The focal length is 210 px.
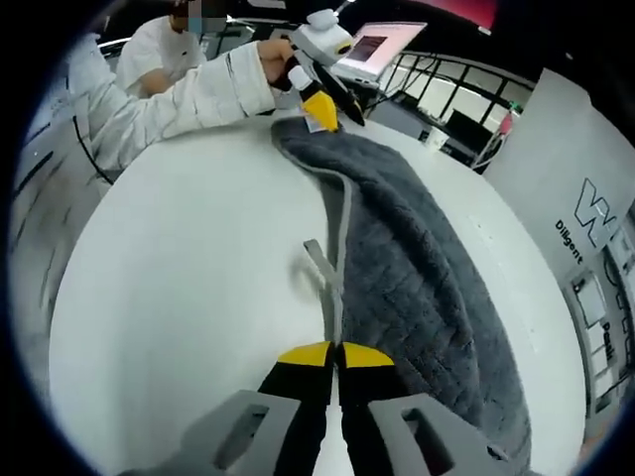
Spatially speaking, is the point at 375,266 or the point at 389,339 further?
the point at 375,266

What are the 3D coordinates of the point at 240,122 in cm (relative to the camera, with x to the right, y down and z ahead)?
(-15.6, -22.1, 30.4)

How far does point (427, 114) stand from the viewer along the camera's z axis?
2328 millimetres

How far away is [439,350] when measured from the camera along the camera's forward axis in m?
0.129

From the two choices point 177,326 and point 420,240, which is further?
point 420,240

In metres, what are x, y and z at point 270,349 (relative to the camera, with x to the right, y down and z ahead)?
(-0.034, 0.060, 0.110)

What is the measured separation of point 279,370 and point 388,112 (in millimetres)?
2845

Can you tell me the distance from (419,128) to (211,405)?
236.4 cm

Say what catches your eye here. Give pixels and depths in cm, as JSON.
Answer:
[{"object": "towel", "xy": [417, 268], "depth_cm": 17.0}]

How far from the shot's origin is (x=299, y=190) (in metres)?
0.216

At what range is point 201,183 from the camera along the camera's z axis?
18.2 cm

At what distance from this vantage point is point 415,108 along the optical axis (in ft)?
7.519

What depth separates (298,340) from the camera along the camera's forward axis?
119 mm

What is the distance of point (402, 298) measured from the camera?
0.149 metres

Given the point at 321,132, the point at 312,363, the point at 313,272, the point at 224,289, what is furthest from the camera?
the point at 321,132

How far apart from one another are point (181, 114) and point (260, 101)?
0.413ft

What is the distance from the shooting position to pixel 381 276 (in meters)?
0.159

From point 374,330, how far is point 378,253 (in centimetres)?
6.6
